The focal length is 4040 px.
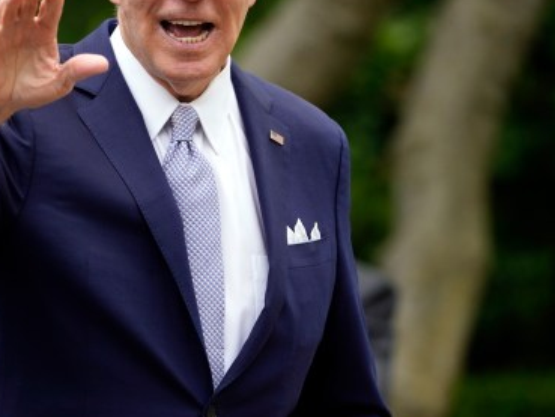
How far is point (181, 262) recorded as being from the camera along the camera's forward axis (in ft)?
19.9

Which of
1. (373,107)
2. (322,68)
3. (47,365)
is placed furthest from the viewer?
(373,107)

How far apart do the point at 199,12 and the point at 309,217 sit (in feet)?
1.41

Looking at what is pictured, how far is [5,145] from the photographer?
6.06 metres

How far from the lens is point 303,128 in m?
6.68

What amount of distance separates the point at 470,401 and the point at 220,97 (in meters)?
15.0

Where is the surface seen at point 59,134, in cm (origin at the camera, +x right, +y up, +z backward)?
(-33, 11, -617)

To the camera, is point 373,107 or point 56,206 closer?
point 56,206

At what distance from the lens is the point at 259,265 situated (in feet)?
20.6

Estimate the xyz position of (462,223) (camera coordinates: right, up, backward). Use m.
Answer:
(0.70, -0.06, -15.40)

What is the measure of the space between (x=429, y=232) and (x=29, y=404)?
30.7 ft

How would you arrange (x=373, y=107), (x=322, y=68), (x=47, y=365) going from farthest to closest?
(x=373, y=107) → (x=322, y=68) → (x=47, y=365)

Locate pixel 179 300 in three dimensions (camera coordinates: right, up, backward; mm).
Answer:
(-147, -138, -6079)

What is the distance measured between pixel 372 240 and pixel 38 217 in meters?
15.5

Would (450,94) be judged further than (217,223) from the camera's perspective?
Yes

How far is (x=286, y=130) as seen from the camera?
21.7 feet

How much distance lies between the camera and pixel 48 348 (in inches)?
238

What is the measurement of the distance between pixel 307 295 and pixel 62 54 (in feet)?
1.77

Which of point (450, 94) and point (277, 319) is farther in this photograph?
point (450, 94)

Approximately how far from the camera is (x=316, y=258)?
6.45m

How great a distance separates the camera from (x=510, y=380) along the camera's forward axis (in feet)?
72.0

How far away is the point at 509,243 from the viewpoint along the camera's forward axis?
22.4m

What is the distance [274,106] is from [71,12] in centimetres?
2458
